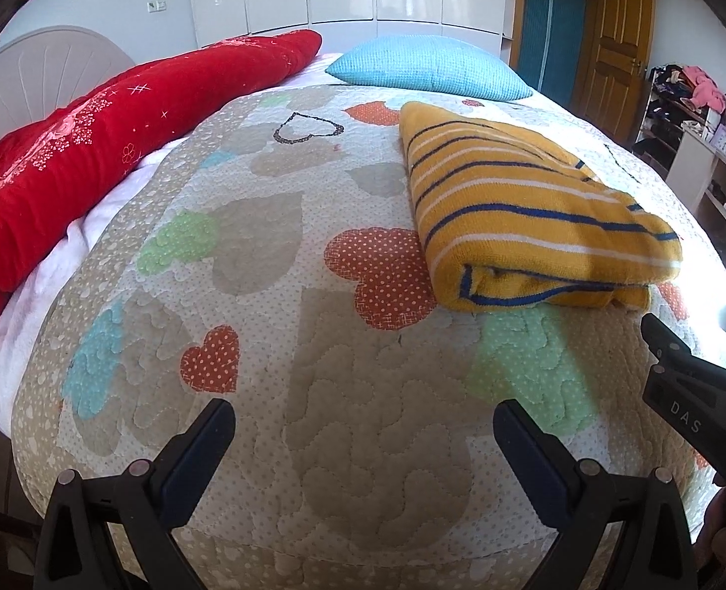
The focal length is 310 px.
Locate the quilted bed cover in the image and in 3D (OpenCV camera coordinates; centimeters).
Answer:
(317, 356), at (-2.4, 3.2, 15.9)

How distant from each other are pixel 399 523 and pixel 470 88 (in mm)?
692

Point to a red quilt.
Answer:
(93, 143)

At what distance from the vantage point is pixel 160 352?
15.8 centimetres

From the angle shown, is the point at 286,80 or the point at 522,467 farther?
the point at 286,80

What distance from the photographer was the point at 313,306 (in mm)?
183

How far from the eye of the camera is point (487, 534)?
9.7cm

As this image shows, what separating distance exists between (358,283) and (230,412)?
11.7 cm

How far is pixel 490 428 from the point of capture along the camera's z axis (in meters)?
0.128

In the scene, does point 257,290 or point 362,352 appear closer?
point 362,352

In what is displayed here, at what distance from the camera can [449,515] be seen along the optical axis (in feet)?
0.344

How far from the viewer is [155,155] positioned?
1.265 feet

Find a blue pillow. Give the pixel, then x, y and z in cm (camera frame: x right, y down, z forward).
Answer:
(427,67), at (13.0, -46.2, 48.3)

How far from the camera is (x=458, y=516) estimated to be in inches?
4.10

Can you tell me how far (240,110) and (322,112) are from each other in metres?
0.180

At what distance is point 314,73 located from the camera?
810 mm

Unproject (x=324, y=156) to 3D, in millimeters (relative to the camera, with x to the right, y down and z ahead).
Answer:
(-44, -161, 326)

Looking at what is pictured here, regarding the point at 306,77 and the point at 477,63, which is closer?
the point at 477,63

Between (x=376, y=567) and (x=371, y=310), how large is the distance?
138 mm

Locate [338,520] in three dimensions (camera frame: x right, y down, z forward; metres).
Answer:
(-0.011, 0.097, 0.105)
